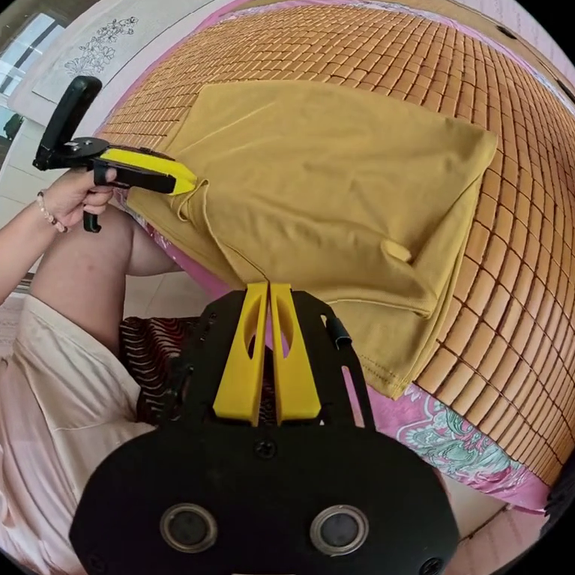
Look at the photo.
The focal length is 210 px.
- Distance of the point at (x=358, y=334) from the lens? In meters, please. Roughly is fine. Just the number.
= 0.19
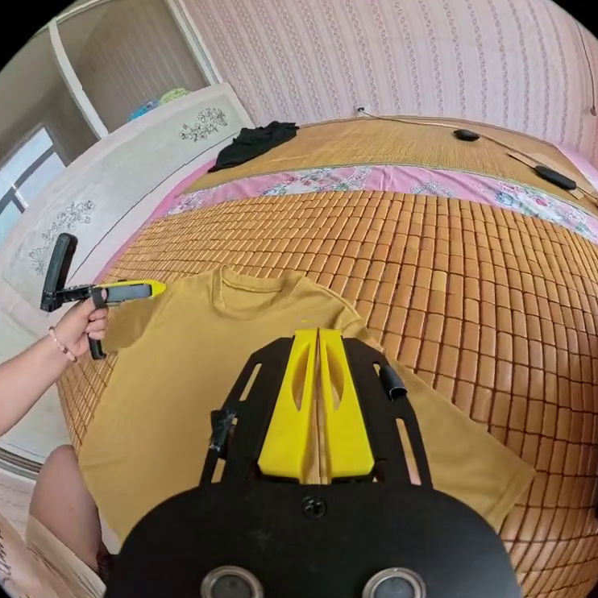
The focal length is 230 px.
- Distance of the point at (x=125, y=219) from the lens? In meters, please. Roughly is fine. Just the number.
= 1.02
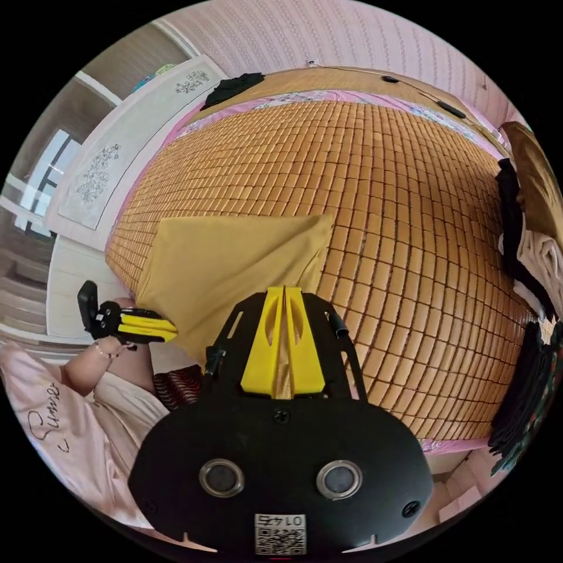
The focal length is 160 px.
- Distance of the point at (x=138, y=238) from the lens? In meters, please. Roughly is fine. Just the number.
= 0.49
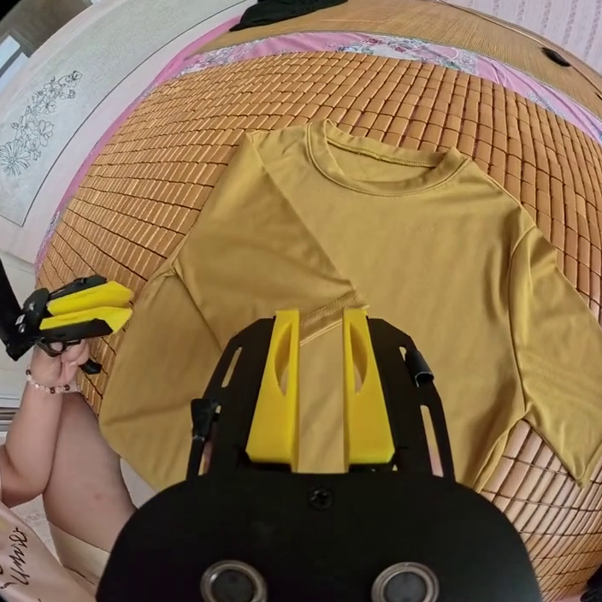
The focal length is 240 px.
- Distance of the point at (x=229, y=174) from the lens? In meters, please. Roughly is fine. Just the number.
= 0.33
